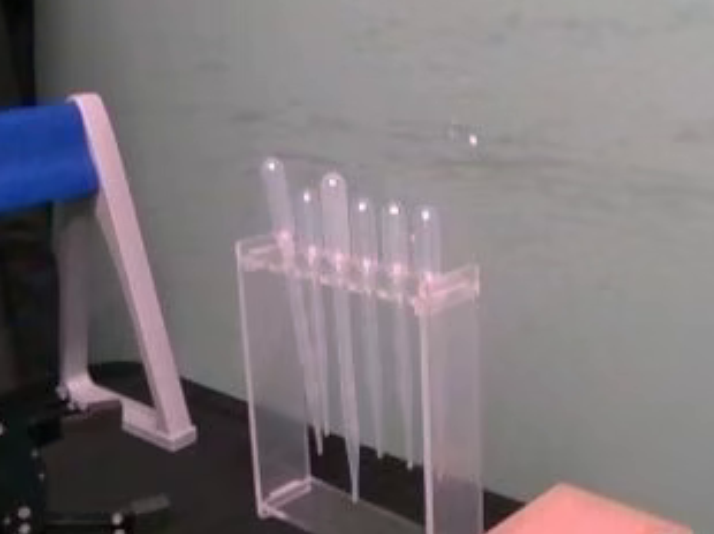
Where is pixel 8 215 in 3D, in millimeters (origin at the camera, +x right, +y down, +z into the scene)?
(-374, -55, 967)

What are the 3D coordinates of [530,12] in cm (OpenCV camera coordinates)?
(15.7, -23.0, 82.0)

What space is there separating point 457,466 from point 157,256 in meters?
0.922

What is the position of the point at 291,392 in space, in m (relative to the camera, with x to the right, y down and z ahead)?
(-0.044, 0.084, 0.609)

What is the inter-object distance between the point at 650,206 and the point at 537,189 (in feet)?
0.376

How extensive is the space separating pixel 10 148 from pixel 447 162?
1.455ft

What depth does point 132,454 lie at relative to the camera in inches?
28.08

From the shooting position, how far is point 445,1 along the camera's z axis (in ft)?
2.893

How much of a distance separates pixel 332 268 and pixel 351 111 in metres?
0.507

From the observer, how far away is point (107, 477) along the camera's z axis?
0.678 meters

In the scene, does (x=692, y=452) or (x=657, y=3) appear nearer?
(x=657, y=3)

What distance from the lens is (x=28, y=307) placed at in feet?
3.250

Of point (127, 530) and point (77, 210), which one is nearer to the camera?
point (127, 530)

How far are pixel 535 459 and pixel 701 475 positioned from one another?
0.588ft

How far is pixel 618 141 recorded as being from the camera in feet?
2.592

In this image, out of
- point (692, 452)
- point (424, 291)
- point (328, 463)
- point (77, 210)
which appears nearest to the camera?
point (424, 291)

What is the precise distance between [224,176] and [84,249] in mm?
449

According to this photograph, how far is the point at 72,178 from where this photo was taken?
673mm

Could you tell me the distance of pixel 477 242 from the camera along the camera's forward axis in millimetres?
923

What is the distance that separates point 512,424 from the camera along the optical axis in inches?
37.28

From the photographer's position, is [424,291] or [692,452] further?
[692,452]

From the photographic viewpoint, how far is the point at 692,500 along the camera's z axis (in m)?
0.822

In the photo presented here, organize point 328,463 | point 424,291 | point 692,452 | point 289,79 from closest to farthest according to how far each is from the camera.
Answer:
1. point 424,291
2. point 328,463
3. point 692,452
4. point 289,79
